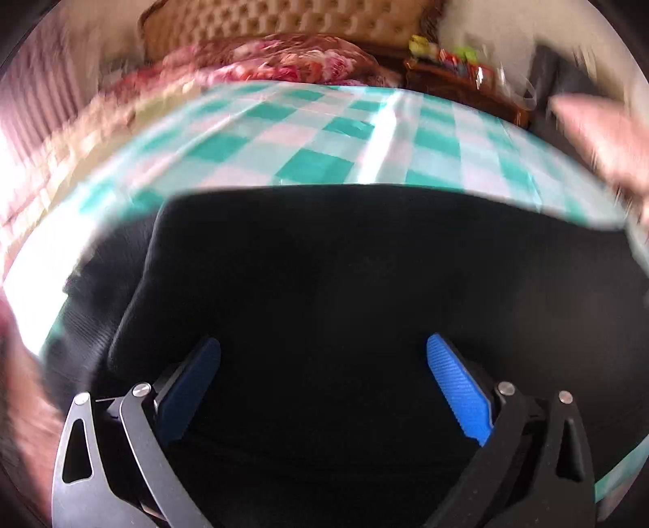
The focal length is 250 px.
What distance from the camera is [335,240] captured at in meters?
0.131

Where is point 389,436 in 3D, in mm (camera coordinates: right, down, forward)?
(28, 73, 88)

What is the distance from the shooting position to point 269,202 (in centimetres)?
13.5

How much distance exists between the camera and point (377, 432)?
0.293ft

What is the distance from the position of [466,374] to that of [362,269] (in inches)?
2.85

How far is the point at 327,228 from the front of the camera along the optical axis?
13.3 cm

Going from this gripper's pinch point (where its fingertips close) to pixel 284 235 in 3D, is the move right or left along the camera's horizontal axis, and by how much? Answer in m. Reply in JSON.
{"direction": "left", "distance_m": 0.021}

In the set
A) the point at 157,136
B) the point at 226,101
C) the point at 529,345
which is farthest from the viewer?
the point at 226,101

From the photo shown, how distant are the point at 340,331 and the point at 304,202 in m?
0.072

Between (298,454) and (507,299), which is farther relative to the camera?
(507,299)

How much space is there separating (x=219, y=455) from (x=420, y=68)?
3.665ft

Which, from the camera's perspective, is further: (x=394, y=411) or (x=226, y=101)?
(x=226, y=101)

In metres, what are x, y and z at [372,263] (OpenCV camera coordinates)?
(0.025, -0.002, 0.128)

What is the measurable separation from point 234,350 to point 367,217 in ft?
0.321

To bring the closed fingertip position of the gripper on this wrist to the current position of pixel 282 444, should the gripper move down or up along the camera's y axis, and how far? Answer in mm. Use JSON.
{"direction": "down", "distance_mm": 40}

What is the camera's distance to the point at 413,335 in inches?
4.45

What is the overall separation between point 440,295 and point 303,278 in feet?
0.240

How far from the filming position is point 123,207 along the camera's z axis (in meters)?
0.174

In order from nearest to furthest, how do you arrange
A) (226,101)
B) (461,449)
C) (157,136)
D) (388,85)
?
(461,449) → (157,136) → (226,101) → (388,85)

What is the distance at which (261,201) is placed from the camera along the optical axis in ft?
0.444

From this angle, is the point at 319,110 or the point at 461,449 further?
the point at 319,110

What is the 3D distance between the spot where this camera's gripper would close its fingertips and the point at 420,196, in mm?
101

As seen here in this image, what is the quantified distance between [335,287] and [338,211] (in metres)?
0.043

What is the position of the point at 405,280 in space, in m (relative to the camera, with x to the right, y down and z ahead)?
(0.043, 0.006, 0.125)

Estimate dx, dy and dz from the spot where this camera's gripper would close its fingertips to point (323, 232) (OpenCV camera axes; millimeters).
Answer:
(0, -54, 2)

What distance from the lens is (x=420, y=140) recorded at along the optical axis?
24.7 cm

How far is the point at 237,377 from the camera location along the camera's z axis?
100 mm
